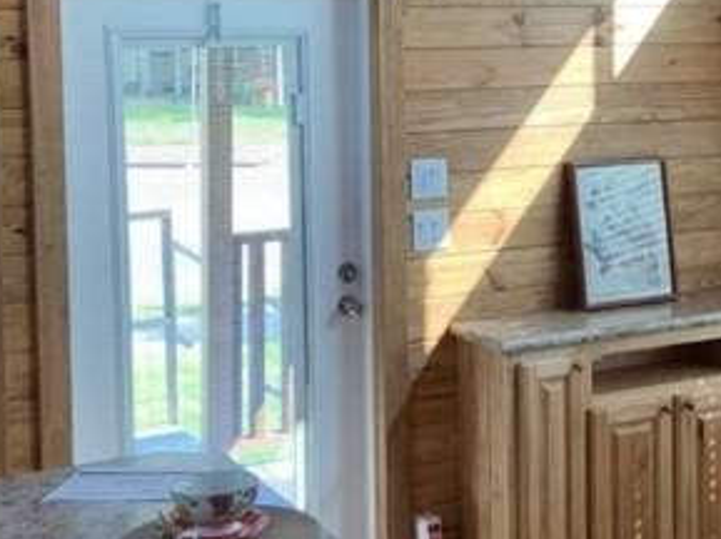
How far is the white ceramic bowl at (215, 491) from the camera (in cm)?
255.7
